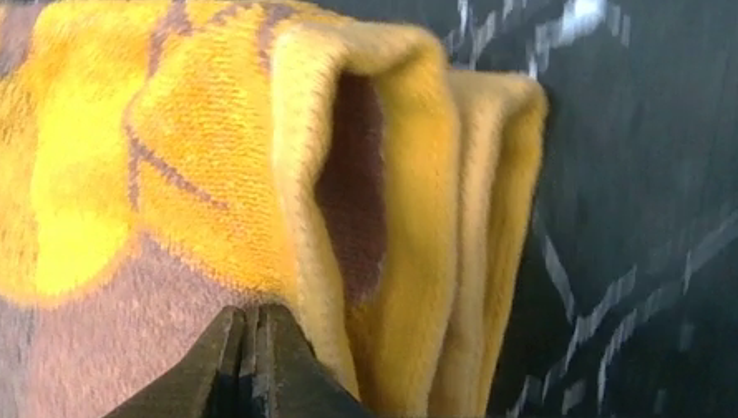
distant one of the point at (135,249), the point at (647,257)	The point at (135,249).
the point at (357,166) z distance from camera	13.0 centimetres.
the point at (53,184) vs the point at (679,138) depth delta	6.8 centimetres.
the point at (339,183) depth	13.2 centimetres.
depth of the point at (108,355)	17.4 centimetres.
